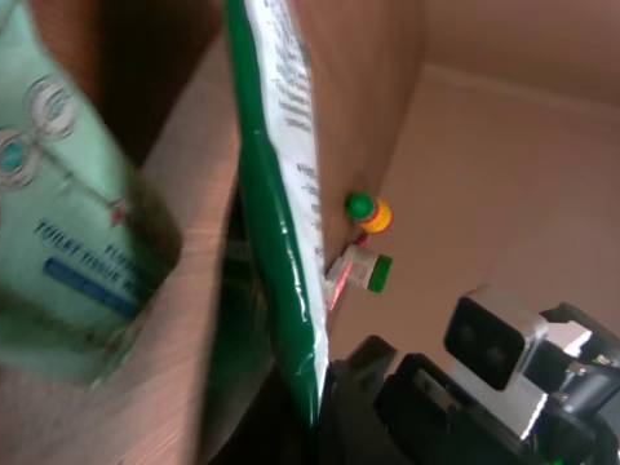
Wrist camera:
Question: Which lies at a shorter distance from the camera: pixel 531,69 or pixel 309,208?
Answer: pixel 309,208

Question: Which lies at a shorter distance from the camera: pixel 514,129 or pixel 274,424?
Answer: pixel 274,424

Question: Which lies at a shorter distance from the camera: pixel 455,141 or pixel 136,160?
Answer: pixel 136,160

Question: Does pixel 379,247 sit beyond the 50 centimeters mark from the camera?
Answer: yes

Question: Distance, pixel 309,208 to pixel 514,129 in centimeters?
Answer: 86.8 centimeters

Question: Tell me how far it is between pixel 379,247 and pixel 455,141. Give it in centimeters.
Answer: 27.0 centimeters

Question: How far off is pixel 531,69 from pixel 136,160 in centimeters?
Answer: 78.7 centimeters

